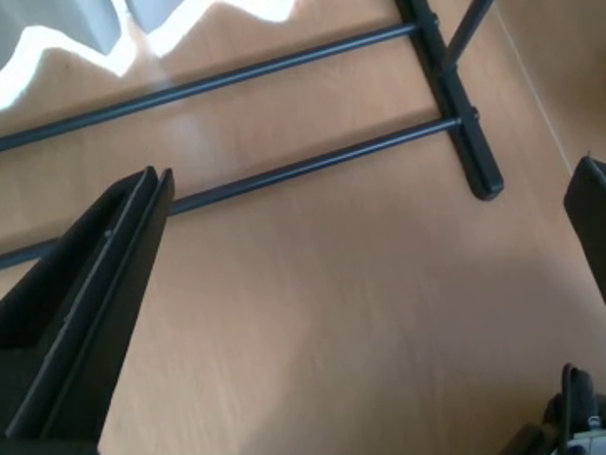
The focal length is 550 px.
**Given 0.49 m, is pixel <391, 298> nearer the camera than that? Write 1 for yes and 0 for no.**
0

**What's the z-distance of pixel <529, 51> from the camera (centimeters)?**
83.6

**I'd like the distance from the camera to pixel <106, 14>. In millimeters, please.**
731

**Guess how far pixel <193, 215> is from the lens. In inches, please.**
30.6

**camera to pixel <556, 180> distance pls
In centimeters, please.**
79.1

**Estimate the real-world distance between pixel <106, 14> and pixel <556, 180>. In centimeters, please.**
67.4

